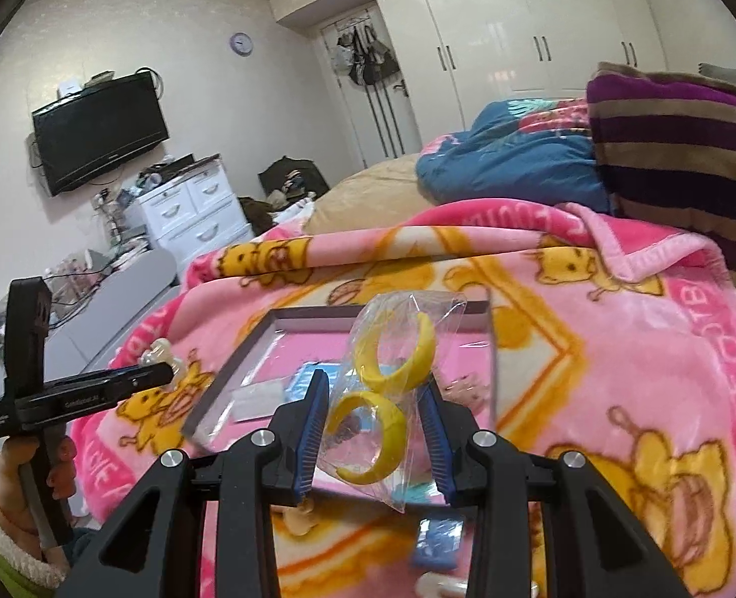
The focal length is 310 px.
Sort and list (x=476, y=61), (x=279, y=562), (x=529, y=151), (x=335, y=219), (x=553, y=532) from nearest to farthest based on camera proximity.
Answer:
(x=553, y=532)
(x=279, y=562)
(x=529, y=151)
(x=335, y=219)
(x=476, y=61)

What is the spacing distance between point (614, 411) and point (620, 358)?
6.6 cm

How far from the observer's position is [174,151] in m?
1.450

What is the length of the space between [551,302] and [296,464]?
367 mm

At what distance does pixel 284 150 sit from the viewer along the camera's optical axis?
235.6 cm

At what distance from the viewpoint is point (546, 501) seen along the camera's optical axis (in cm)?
5.9

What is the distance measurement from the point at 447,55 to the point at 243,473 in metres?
2.742

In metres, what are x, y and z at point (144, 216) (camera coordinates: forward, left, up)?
(1.098, 1.019, 0.379)

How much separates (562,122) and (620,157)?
0.473 feet

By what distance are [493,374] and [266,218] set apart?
64.34 inches

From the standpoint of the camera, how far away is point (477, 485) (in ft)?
0.198

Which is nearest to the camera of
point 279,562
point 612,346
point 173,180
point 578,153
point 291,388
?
point 279,562

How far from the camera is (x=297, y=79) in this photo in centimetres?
238.1

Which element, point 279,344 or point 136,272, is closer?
point 279,344

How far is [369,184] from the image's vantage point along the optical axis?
1164mm

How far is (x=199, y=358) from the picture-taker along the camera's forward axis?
17.61 inches

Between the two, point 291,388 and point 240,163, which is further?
point 240,163

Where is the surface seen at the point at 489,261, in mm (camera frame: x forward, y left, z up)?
(432, -180, 57)

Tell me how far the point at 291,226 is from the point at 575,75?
2471 millimetres

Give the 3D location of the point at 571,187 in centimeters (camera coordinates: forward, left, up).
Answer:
(42.1, -34.7, 19.3)

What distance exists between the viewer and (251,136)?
2006mm

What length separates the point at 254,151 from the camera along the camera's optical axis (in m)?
2.069

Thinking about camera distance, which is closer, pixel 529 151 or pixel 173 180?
pixel 529 151
